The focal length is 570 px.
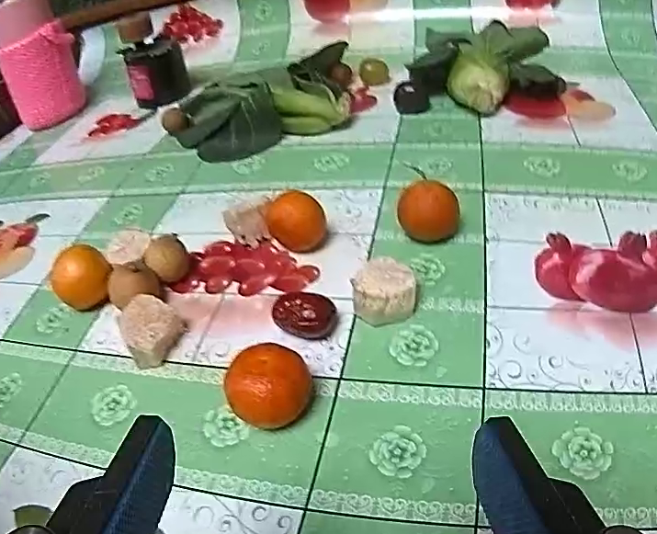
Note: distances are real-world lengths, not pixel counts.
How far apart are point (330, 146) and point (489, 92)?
0.397 ft

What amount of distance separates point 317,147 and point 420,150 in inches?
2.85

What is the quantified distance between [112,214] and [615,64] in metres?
0.452

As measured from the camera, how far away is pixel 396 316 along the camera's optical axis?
245mm

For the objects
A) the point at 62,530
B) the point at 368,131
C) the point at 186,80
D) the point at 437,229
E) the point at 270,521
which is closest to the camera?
the point at 62,530

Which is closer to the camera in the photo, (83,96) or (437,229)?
(437,229)

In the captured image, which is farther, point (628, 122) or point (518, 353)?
point (628, 122)

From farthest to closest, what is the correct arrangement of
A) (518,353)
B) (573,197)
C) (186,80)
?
(186,80) → (573,197) → (518,353)

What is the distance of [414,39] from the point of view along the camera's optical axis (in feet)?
1.752

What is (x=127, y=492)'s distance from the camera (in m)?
0.083

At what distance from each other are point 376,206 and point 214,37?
0.397 m

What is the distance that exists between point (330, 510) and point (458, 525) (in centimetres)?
4.4

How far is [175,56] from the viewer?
49.5 centimetres

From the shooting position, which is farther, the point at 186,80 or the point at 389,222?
the point at 186,80

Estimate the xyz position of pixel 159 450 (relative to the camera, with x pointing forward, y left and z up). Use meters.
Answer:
(0.101, 0.032, -0.035)

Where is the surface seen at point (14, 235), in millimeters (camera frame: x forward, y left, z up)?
(365, 226, 24)

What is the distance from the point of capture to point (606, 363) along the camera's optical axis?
21.1cm

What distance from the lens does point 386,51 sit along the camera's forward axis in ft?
1.750

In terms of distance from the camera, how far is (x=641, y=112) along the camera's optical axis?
1.252 feet

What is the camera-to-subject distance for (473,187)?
322mm

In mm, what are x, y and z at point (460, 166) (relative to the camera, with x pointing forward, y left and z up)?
(342, -82, 62)

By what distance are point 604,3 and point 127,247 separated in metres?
0.502

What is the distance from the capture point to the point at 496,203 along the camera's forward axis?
12.14 inches
